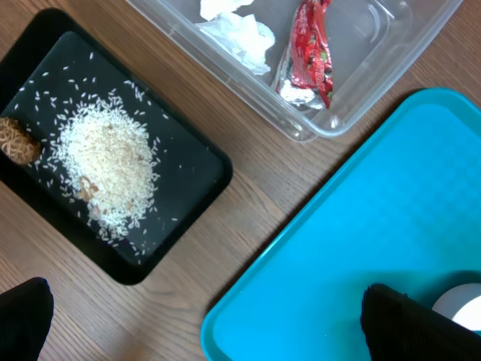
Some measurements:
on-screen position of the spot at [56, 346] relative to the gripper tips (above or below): Below.
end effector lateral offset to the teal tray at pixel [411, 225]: Right 236 mm.
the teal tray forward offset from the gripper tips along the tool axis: 246 mm.
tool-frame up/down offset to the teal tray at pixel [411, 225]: Down 139 mm.
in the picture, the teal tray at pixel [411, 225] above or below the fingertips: Above.
